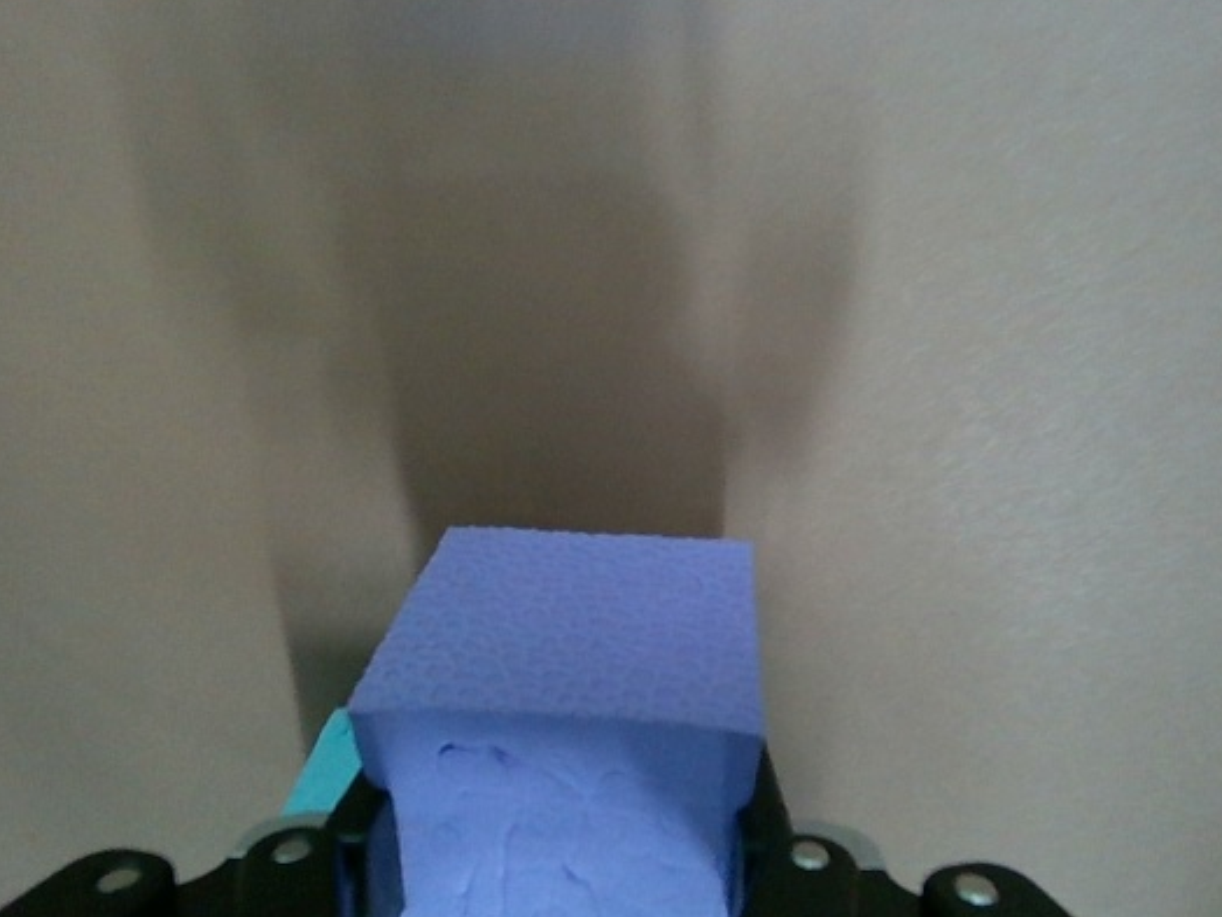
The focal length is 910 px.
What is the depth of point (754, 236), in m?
0.174
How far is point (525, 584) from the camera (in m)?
0.153
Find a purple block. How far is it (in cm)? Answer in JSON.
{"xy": [560, 719], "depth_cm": 12.4}
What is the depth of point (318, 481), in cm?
21.0
